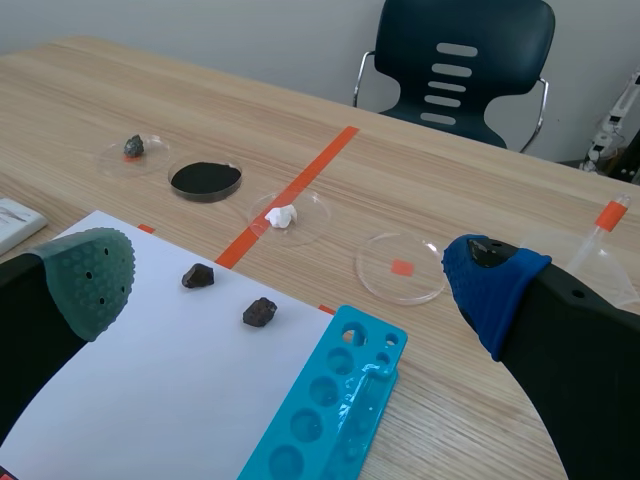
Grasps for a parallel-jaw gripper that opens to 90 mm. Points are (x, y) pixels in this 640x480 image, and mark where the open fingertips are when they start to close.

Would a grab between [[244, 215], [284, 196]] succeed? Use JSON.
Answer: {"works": false, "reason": "misses"}

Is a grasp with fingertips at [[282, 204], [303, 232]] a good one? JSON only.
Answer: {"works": true}

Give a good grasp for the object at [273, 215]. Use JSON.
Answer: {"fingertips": [[266, 230], [299, 209]]}

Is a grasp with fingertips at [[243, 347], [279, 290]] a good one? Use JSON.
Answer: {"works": true}

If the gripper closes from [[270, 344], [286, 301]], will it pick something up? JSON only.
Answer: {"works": false, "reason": "slips"}

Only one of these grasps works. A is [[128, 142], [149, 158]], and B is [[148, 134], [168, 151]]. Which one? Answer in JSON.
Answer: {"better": "A", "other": "misses"}

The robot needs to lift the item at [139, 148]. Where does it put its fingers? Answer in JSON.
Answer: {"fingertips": [[125, 159], [144, 143]]}

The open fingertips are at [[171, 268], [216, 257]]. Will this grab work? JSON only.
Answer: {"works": false, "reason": "misses"}

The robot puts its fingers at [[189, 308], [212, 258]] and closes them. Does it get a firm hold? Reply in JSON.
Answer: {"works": true}

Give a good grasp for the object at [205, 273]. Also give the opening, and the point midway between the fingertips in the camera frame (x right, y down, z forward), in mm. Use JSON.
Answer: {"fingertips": [[159, 291], [234, 268]], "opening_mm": 71, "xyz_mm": [-121, 40, 368]}

